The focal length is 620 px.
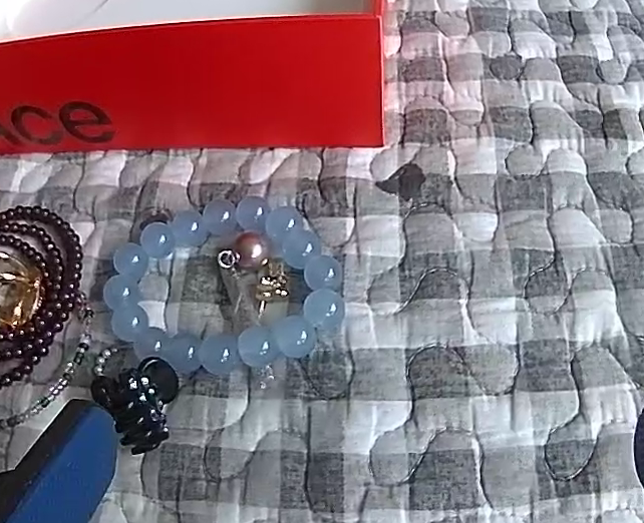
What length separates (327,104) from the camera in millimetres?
198

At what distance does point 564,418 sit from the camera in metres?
0.16

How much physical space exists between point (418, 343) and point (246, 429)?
0.182 ft

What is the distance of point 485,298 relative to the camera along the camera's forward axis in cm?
18.2

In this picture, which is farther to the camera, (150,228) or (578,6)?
(578,6)

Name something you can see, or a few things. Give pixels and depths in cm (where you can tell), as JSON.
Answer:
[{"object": "dark red bead bracelet", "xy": [0, 299]}, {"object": "black clip", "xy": [140, 399], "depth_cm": 15.9}, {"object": "light blue bead bracelet", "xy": [226, 289]}]

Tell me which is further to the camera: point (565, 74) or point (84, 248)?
point (565, 74)

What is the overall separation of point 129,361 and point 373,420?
7.7cm

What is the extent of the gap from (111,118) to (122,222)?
3.8 cm

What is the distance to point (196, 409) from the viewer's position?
0.17m

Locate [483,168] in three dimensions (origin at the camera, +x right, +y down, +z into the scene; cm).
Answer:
(5.5, -3.2, 20.5)

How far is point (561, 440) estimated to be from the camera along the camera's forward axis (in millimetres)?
156

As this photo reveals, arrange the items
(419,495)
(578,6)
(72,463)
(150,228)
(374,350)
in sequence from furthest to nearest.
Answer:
(578,6) → (150,228) → (374,350) → (419,495) → (72,463)

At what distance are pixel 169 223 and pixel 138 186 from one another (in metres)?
0.03

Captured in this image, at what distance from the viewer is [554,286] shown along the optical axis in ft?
0.59

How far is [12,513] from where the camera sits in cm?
7.6

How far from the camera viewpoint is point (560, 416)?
160 millimetres

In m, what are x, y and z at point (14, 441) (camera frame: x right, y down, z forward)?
(-0.097, 0.057, 0.170)
